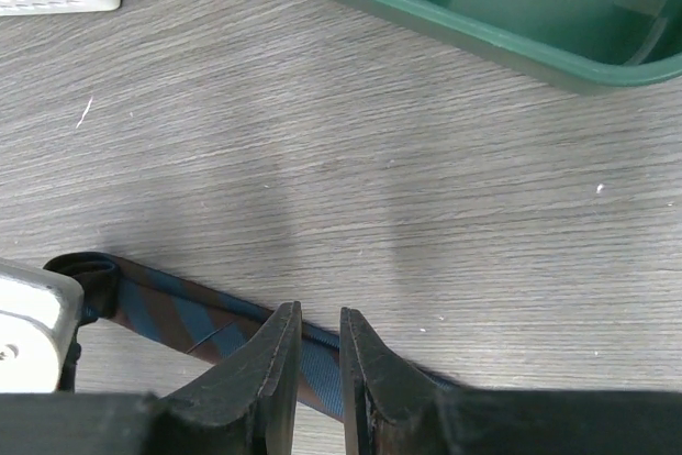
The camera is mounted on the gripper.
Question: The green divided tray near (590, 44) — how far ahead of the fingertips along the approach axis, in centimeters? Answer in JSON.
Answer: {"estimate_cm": 11.3}

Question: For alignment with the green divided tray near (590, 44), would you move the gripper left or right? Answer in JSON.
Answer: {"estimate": "right"}

